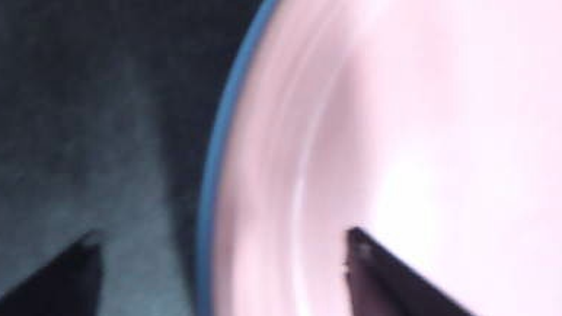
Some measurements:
How big a vertical shift, in the gripper frame, aims the gripper at the plate near (449, 121)? -> up by 0.1 inches
how much to nudge the hand left or right for the plate near (449, 121) -> right by 2.3 inches
What is the depth gap between the gripper fingertips and the plate near (449, 121), along the approach direction only? -> 2.2 inches
